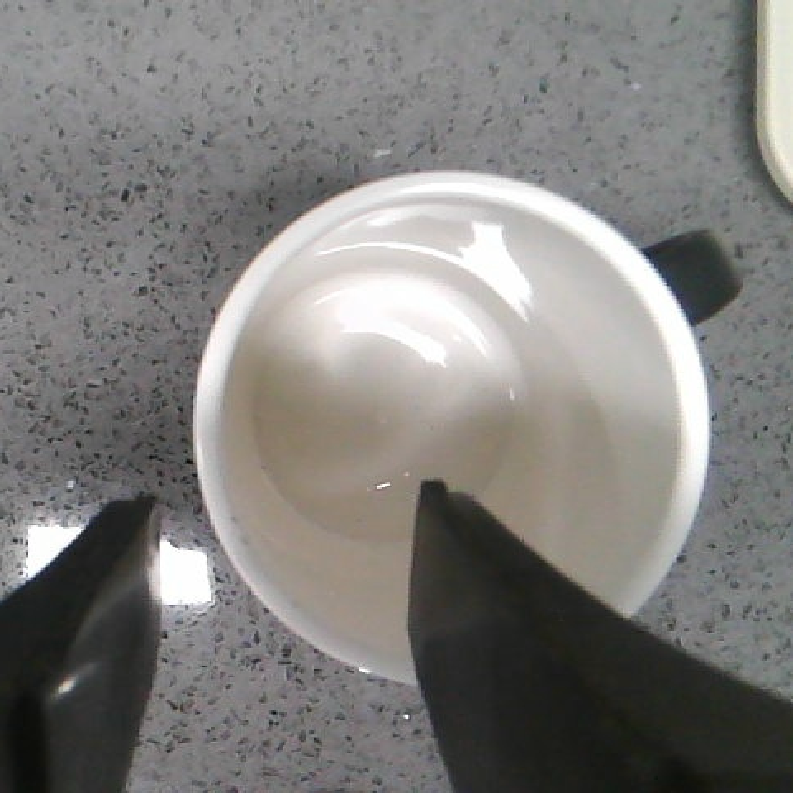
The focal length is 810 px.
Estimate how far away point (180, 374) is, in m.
0.23
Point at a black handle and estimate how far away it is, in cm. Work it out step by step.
Position in the image: (693, 263)
Opposite edges: (675, 236), (721, 307)
Size in pixels = sqrt((721 - 675)^2 + (307 - 236)^2) = 85 px
Real size: about 1.8 cm
Depth = focal length * real size / size in pixels = 810 * 1.8 / 85 = 17.2 cm
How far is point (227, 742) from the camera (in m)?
0.23
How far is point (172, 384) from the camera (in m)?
0.23
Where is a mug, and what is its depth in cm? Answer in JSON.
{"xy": [450, 326], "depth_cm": 23.3}
